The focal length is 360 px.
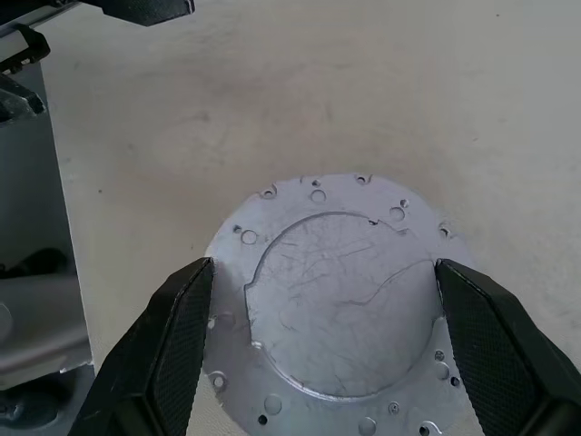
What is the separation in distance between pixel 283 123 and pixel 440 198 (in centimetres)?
9.3

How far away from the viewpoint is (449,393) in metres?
0.089

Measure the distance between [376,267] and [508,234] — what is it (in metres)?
0.093

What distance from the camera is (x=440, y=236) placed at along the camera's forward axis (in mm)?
107

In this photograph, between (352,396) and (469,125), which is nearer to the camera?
(352,396)

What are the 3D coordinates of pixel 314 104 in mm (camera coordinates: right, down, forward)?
(15, -65, 206)

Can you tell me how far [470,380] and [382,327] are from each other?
0.074 feet

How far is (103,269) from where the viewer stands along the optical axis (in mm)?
165

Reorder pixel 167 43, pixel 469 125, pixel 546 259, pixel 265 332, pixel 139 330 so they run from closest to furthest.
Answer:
1. pixel 139 330
2. pixel 265 332
3. pixel 546 259
4. pixel 469 125
5. pixel 167 43

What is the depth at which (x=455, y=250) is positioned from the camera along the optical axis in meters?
0.106

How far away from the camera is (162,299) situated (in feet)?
0.263

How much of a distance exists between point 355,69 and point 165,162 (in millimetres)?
126

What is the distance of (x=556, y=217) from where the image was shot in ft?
0.523

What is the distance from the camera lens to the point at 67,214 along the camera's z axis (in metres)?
0.183

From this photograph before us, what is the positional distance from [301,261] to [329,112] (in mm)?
126

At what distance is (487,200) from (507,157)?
0.030 metres

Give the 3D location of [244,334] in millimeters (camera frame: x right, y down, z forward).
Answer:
(-12, 31, 94)

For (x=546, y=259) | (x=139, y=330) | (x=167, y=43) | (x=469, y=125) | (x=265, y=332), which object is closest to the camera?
(x=139, y=330)

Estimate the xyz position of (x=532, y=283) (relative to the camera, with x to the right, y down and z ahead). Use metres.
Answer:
(0.100, 0.027, 0.146)

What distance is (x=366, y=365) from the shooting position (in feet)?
0.288

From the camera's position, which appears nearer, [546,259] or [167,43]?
[546,259]

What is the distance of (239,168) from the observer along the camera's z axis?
0.615 ft
